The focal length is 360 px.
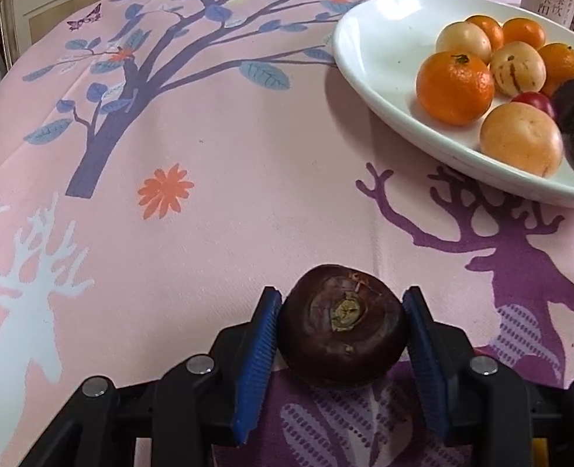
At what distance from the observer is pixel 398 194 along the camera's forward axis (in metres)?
0.17

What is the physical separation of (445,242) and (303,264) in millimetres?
63

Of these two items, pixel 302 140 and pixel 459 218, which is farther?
pixel 302 140

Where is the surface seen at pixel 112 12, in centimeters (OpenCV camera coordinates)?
(-24.3, -27.8, 36.7)

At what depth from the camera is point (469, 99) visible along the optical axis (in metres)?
0.16

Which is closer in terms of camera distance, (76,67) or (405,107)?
(405,107)

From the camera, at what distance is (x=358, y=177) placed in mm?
173

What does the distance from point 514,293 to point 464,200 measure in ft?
0.17

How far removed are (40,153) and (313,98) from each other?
0.658 ft

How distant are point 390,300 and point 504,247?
0.251ft

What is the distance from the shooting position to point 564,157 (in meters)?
0.16

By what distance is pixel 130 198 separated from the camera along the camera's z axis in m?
0.18

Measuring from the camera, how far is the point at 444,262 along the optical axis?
14.2 centimetres

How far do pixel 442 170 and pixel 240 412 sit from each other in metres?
0.15

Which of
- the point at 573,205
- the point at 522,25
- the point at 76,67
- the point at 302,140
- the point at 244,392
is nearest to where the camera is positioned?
the point at 244,392

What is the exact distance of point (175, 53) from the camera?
0.27 metres

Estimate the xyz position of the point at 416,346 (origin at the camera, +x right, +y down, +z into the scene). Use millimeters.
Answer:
(37, 34, 97)

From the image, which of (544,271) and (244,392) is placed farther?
(544,271)

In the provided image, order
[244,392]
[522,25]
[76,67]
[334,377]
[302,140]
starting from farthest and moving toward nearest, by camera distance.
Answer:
[76,67]
[522,25]
[302,140]
[334,377]
[244,392]

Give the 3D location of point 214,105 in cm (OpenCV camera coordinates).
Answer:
(-4.8, -8.0, 21.6)

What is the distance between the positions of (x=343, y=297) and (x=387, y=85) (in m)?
0.16

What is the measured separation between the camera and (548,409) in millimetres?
61

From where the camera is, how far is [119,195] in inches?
7.19
